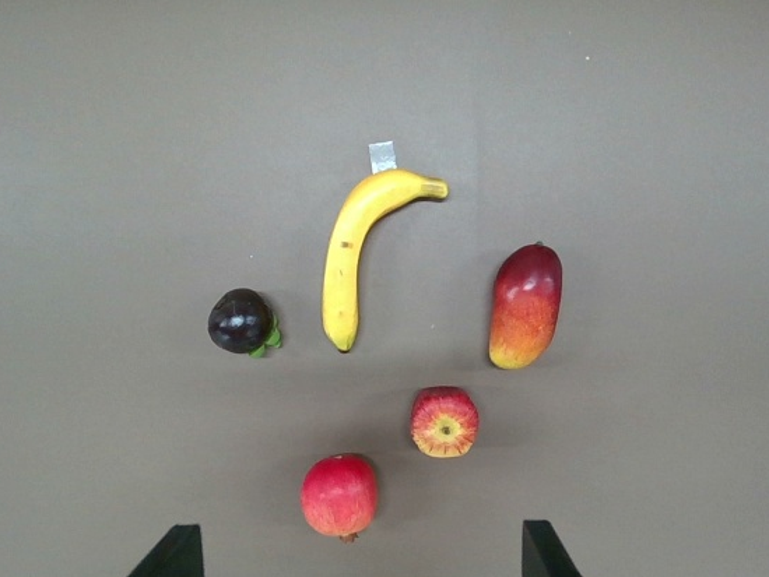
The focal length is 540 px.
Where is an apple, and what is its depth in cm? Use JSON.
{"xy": [442, 421], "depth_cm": 50.1}
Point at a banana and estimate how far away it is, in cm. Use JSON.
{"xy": [354, 247], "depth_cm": 50.9}
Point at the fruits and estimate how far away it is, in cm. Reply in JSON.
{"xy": [340, 496], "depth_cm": 51.1}
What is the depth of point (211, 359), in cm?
56.2
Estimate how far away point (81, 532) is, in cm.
59.6
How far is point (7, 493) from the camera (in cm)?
59.0
